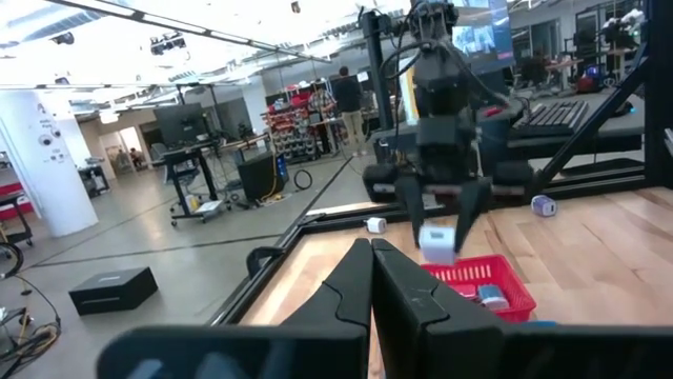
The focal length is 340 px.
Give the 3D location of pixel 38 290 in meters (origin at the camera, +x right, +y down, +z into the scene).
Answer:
(-2.742, 0.885, 3.066)

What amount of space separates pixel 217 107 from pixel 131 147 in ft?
4.984

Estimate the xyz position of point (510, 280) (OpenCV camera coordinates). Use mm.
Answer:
(198, 102, 392)

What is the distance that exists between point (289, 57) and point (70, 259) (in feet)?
12.669

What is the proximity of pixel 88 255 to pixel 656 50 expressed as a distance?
486.4 centimetres

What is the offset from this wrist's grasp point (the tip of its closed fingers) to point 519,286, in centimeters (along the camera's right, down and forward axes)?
(18.3, 8.2, 25.2)

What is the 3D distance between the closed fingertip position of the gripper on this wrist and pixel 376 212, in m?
0.706

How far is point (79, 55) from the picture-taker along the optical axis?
4.704 meters

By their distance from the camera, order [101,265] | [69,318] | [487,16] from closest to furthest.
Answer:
1. [487,16]
2. [69,318]
3. [101,265]

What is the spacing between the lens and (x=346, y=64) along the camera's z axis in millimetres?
5158

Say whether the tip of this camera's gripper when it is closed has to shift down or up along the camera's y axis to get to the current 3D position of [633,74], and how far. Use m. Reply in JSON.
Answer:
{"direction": "up", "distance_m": 0.230}

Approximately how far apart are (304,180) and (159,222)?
6.660 ft

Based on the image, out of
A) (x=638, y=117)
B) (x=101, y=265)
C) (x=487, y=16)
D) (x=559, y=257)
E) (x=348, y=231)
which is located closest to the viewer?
(x=559, y=257)

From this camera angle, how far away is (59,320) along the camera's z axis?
99.68 inches

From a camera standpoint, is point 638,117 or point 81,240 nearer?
point 638,117

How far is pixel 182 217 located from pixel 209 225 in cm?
57.4

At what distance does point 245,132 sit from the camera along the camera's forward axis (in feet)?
17.552

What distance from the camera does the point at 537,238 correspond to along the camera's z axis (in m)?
0.556

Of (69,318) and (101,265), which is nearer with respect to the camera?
(69,318)

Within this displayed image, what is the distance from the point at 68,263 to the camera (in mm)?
3758

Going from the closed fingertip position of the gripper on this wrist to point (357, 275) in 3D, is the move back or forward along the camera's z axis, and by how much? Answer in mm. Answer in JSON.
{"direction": "back", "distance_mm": 32}

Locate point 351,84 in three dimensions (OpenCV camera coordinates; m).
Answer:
(0.178, -1.581, 4.990)

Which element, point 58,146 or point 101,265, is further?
point 58,146

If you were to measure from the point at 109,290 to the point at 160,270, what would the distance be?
53.9cm

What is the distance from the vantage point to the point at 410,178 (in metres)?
0.398

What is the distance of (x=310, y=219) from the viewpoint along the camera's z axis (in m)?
0.858

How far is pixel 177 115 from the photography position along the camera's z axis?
3.621 metres
